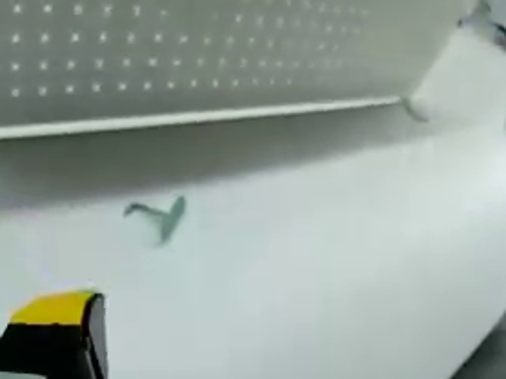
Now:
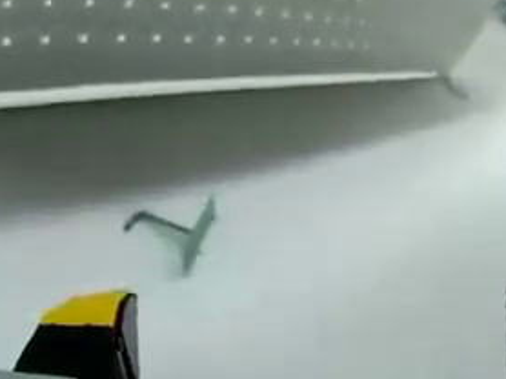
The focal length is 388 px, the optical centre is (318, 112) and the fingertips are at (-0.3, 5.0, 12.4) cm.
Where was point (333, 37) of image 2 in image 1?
[297, 69]
